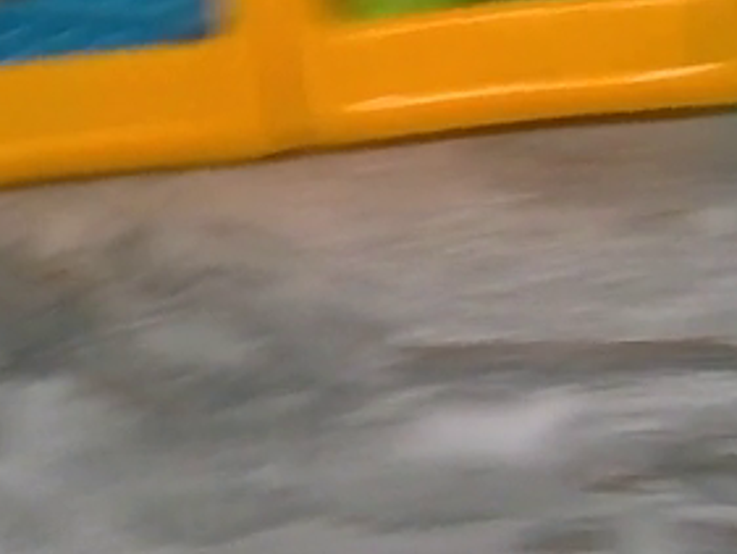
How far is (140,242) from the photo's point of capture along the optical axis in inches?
11.26

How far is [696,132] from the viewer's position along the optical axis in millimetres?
278

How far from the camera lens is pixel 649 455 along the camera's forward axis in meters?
0.225

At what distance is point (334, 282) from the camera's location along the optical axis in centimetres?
26.8

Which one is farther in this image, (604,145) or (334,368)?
(604,145)

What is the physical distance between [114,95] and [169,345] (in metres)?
0.064

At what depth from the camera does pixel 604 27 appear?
24.6 cm

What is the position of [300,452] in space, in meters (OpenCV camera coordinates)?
(-0.016, 0.041, 0.240)

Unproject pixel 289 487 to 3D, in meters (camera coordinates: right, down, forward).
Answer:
(-0.018, 0.048, 0.236)

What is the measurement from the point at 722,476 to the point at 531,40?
4.38 inches

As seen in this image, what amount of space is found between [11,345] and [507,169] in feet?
0.456

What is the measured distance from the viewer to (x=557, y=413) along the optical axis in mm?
235

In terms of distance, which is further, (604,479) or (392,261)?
(392,261)

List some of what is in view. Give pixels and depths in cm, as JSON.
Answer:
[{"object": "containers", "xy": [499, 87], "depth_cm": 25.1}]

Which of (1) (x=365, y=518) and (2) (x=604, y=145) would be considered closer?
(1) (x=365, y=518)

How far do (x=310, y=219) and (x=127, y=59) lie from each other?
0.062m

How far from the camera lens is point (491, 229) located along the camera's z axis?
0.883ft

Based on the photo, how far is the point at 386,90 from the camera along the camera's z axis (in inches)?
10.01
